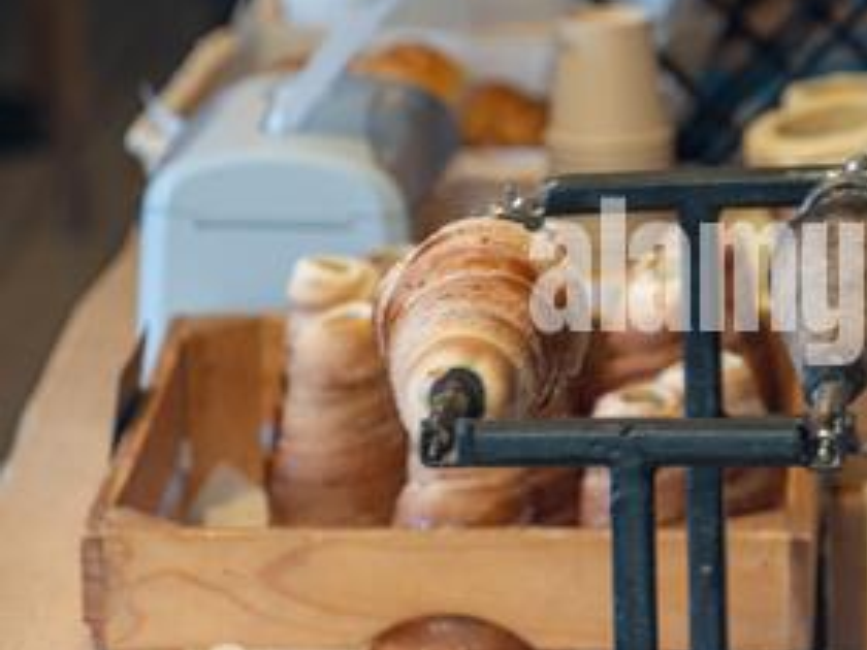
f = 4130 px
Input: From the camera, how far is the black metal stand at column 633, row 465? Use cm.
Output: 160.9
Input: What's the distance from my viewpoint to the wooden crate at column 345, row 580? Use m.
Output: 2.065
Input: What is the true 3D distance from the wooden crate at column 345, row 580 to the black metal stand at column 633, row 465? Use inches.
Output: 19.1
